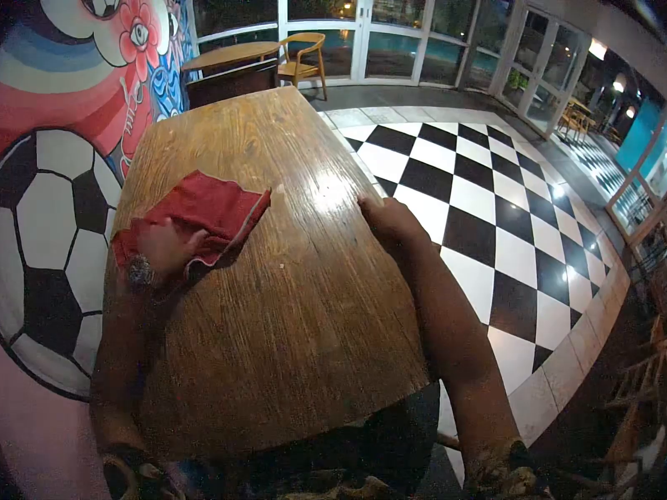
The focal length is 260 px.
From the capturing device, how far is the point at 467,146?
1994 mm

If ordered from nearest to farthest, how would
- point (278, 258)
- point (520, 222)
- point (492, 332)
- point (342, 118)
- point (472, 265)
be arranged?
point (278, 258) < point (492, 332) < point (472, 265) < point (520, 222) < point (342, 118)

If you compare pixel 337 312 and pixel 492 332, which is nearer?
pixel 337 312

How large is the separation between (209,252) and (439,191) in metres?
1.615

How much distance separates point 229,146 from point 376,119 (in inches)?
73.45

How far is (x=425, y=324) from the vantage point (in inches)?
14.96

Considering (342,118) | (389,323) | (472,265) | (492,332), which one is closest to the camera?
(389,323)

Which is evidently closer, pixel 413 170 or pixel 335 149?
pixel 335 149

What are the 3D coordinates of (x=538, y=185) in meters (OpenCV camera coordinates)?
(1.891, -0.603, 1.742)

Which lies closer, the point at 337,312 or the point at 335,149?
the point at 337,312

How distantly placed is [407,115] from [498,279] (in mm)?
1738

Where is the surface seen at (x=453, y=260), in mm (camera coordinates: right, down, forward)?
(663, 56, 1312)

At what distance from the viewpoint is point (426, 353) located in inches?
13.98

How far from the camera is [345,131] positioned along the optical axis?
199.3cm

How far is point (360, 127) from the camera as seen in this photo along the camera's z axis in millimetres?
2028

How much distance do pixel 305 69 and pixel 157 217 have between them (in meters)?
2.267

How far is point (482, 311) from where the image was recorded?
1.121m

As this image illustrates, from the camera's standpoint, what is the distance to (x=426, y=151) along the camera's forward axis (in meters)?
1.906

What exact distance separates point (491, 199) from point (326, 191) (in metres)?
1.669

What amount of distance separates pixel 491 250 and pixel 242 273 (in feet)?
5.028

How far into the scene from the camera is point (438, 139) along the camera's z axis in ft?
6.697

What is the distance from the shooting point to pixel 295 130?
2.200 ft

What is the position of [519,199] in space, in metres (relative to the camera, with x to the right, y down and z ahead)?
(1.492, -0.409, 1.628)
